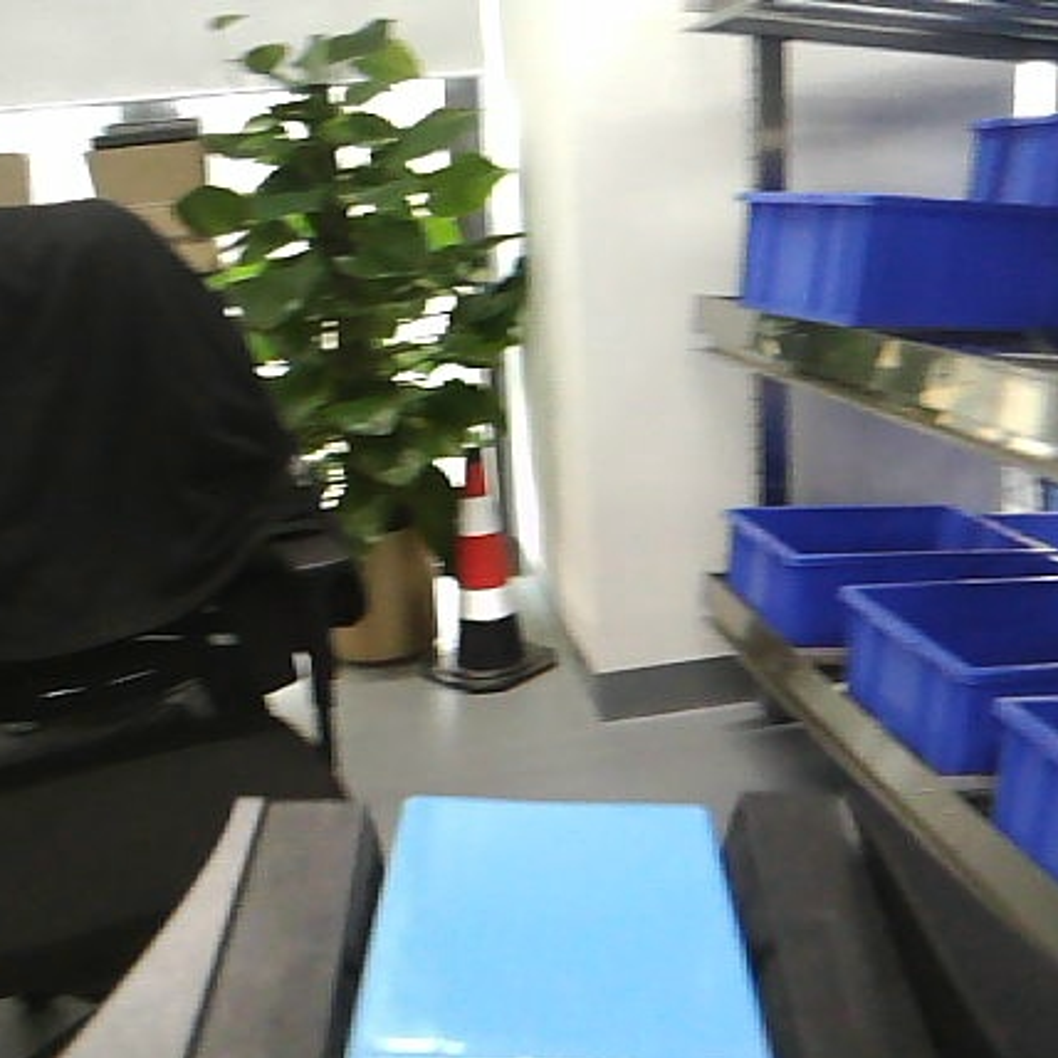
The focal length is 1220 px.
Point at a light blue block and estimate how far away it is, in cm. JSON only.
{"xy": [559, 1027], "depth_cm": 8.2}
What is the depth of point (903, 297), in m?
1.629
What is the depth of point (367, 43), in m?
2.672
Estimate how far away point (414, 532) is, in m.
2.876
